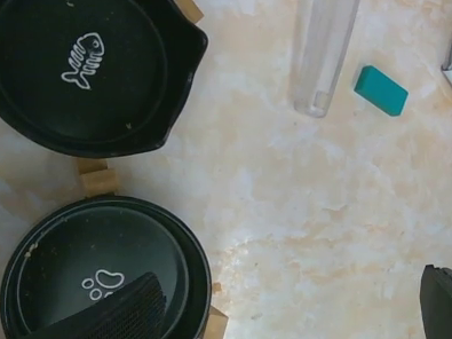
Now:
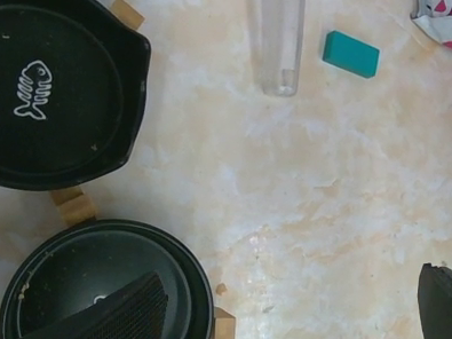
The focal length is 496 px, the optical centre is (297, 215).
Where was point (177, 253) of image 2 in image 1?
[185, 242]
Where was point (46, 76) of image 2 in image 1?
[99, 49]
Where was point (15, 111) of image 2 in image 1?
[62, 76]
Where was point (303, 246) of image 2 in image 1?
[301, 263]
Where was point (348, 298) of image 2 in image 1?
[333, 321]
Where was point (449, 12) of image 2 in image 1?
out of view
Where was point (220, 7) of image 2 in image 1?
[270, 21]
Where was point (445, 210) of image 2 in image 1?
[439, 255]
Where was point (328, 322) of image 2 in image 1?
out of view
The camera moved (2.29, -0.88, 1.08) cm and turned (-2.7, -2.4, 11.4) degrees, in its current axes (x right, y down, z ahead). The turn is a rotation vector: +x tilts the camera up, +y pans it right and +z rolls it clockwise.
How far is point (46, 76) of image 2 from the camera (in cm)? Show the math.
Same point in image 1: (99, 49)
Lens distortion: small
Without the rotation = (99, 49) rotated by (2.7, 2.4, -11.4) degrees = (89, 66)
Disparity in x = 89 - 46 = 43 px
Pixels from centre = 89 - 297 = -208 px
Depth = (focal length * move right - pixels from centre * move ahead) / disparity = (496 * 2.29 - (-208) * 1.08) / 43 = (1135.84 - (-224.64)) / 43 = 1360.48 / 43 = 31.6 cm
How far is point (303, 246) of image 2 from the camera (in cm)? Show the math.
Same point in image 1: (301, 263)
Lens distortion: small
Without the rotation = (301, 263) rotated by (2.7, 2.4, -11.4) degrees = (329, 236)
Disparity in x = 329 - 303 = 26 px
Pixels from centre = 329 - 297 = 32 px
Depth = (focal length * move right - pixels from centre * move ahead) / disparity = (496 * 2.29 - 32 * 1.08) / 26 = (1135.84 - 34.56) / 26 = 1101.28 / 26 = 42.4 cm
